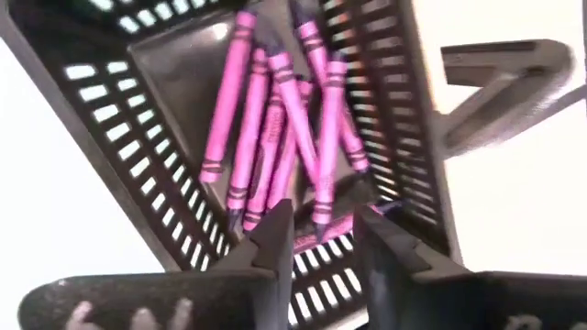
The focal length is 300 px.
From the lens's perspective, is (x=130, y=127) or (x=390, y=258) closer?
(x=390, y=258)

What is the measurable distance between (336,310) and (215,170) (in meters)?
0.084

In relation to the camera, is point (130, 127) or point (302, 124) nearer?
point (130, 127)

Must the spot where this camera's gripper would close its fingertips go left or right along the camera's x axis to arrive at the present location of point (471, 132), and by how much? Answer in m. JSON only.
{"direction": "right", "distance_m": 0.068}

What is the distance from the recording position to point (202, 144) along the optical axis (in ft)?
0.468

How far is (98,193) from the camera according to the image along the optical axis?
0.136m

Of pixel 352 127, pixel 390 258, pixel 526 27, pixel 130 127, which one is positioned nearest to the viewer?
pixel 390 258

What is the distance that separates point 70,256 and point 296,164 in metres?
0.117

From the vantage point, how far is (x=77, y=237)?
0.138 meters

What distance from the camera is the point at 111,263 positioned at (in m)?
0.145

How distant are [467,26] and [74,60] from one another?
0.191m

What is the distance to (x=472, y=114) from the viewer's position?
0.139m

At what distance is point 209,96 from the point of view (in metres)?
0.138

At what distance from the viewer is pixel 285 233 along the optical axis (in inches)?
3.14

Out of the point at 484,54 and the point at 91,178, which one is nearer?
the point at 91,178

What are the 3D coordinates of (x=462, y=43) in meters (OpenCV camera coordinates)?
(0.097, -0.072, 0.172)

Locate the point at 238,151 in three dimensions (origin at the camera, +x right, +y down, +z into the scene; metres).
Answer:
(-0.026, -0.007, 0.137)

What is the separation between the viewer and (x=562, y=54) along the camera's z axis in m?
0.141

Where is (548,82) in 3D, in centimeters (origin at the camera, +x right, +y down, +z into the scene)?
(11.2, -3.7, 13.1)

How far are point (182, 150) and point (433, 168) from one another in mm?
111

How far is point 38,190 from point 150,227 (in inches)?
2.90

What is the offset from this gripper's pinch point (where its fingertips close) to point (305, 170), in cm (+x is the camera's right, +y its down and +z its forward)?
(-0.5, -1.7, 4.5)

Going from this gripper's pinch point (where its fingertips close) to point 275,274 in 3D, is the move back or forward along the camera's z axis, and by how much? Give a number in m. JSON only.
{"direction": "back", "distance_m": 0.048}

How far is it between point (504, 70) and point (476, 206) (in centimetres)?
9.9

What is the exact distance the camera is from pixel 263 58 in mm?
131

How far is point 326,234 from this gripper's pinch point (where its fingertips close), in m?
0.042

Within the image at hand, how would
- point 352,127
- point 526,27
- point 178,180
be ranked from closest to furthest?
point 178,180 < point 352,127 < point 526,27
